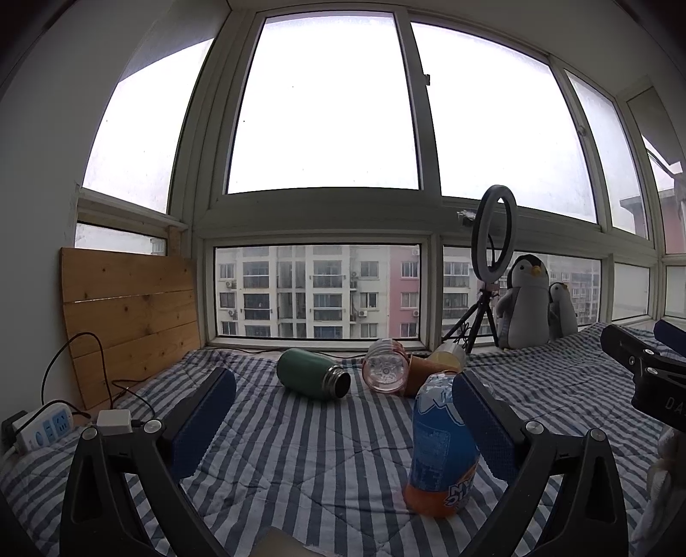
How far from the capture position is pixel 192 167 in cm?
67.3

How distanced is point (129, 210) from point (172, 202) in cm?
25.2

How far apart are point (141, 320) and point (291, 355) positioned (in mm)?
357

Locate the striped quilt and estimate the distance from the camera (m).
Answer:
(300,450), 0.272 m

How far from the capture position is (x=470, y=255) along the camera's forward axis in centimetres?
75.7

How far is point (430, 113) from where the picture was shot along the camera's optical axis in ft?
2.275

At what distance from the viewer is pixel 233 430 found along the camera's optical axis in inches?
11.78

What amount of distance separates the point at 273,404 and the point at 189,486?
217mm

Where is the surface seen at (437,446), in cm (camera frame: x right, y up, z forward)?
(7.0, -11.6, 16.5)

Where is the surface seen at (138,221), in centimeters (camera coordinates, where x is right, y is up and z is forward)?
(-49.7, 17.1, 47.9)

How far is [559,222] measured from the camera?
709mm

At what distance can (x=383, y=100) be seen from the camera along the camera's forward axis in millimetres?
710

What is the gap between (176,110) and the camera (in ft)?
1.878

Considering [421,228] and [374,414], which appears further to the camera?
[421,228]

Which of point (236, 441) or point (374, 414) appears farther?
point (374, 414)

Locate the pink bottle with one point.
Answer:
(385, 365)

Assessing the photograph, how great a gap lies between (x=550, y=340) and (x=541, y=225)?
393 mm

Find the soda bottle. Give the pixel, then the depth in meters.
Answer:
[442,446], 0.163 meters

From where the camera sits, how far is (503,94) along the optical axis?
28.09 inches

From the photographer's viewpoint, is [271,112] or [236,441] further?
[271,112]

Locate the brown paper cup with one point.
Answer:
[425,373]
